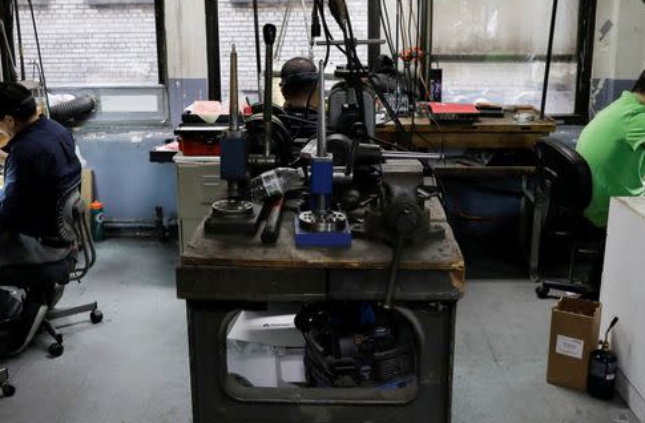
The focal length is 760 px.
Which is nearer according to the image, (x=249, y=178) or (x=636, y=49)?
(x=249, y=178)

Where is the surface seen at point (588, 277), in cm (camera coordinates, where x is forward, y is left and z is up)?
(387, -133, -33)

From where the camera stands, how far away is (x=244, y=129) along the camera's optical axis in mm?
2187

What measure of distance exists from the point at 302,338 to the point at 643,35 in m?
3.15

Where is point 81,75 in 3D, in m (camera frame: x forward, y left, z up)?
(4.80, 1.53, 0.87)

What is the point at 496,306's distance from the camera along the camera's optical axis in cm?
374

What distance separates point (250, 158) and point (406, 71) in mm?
2299

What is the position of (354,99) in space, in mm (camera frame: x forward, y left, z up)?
(2725, -114, 403)

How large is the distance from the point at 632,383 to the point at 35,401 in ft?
7.23

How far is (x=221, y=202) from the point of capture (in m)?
2.11

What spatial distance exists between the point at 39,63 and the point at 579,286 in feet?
11.2

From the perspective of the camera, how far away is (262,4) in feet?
15.3

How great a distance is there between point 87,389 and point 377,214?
1604 mm

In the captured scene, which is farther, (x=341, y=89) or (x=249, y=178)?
(x=341, y=89)

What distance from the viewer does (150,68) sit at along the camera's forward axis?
4786 millimetres

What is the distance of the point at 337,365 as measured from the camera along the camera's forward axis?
7.03 feet

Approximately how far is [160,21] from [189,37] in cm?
22

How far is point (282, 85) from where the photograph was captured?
11.6ft

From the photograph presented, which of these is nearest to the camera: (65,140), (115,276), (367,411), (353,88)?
(367,411)

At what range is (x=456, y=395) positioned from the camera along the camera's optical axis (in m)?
2.92

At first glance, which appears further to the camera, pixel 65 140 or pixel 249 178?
pixel 65 140

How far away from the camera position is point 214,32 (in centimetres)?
465

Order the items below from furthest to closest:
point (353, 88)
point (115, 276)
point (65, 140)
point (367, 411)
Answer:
point (115, 276) > point (65, 140) > point (353, 88) > point (367, 411)
